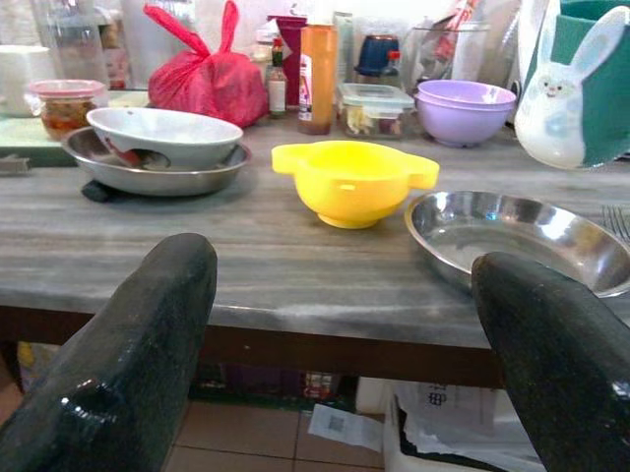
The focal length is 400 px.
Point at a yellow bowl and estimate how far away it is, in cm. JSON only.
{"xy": [352, 180], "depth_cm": 31.6}
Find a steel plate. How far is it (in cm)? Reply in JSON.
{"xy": [522, 231], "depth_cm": 34.7}
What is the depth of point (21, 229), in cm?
33.7
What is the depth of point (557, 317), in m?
0.07
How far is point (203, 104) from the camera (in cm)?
57.8
